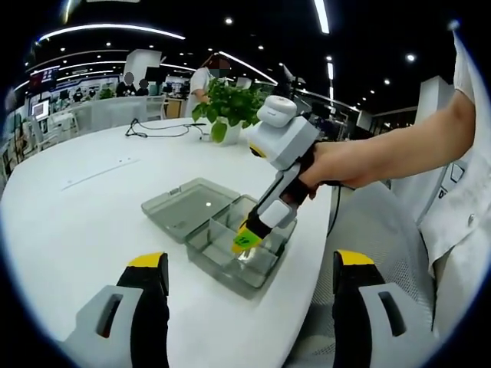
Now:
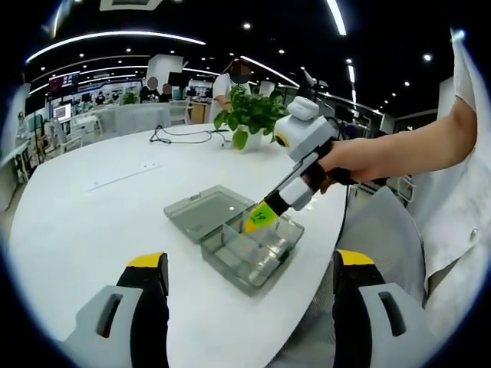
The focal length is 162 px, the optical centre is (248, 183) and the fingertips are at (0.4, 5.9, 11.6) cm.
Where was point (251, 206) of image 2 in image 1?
[237, 199]
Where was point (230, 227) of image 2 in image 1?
[217, 221]
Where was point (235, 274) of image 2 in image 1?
[228, 274]
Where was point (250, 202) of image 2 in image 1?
[235, 194]
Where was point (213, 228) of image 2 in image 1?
[199, 225]
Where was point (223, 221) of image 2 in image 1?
[209, 216]
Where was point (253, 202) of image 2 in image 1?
[239, 195]
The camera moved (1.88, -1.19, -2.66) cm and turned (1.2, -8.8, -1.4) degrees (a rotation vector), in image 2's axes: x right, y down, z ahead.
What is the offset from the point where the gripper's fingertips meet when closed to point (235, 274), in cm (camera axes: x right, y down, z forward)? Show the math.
Same point in image 1: (228, 274)
Lens distortion: large, but it has little effect on this depth
With the camera's turn undone = (228, 274) rotated by (-1.2, 8.8, 1.4) degrees = (251, 278)
Parallax in x = 251 - 235 = 16 px
Pixels from centre = 251 - 248 = 3 px
Depth = (focal length * move right - pixels from centre * move ahead) / parallax = (162 * 1.88 - 3 * (-2.66)) / 16 = (304.56 - (-7.98)) / 16 = 312.54 / 16 = 19.5 cm
Right of the camera ~ -1.8 cm
Down from the camera ~ 12.4 cm
Offset = (right, down, depth) - fingertips = (-1.8, 12.4, 19.5) - (0.4, 5.9, 11.6) = (-2.2, 6.5, 7.9) cm
Between the fingers? no
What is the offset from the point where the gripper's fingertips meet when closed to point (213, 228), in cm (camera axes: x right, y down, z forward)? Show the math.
Same point in image 1: (199, 225)
Lens distortion: too large to triangulate
Depth ~ 27.5 cm
Right of the camera ~ -6.3 cm
Down from the camera ~ 8.2 cm
Offset = (right, down, depth) - fingertips = (-6.3, 8.2, 27.5) - (0.4, 5.9, 11.6) = (-6.7, 2.3, 15.9) cm
Between the fingers? no
